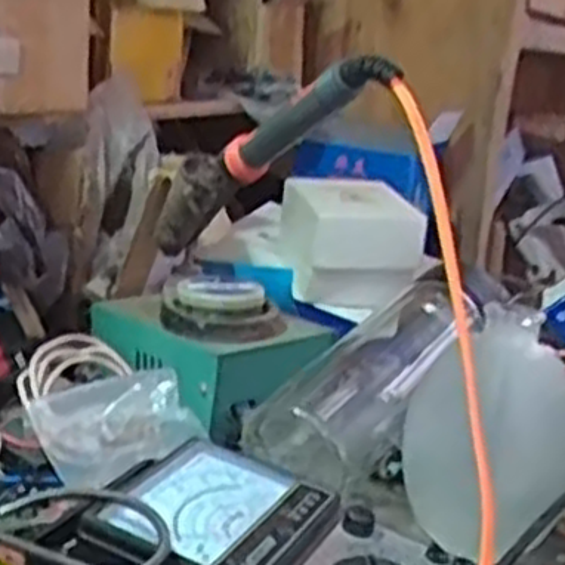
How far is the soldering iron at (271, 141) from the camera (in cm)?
59.0
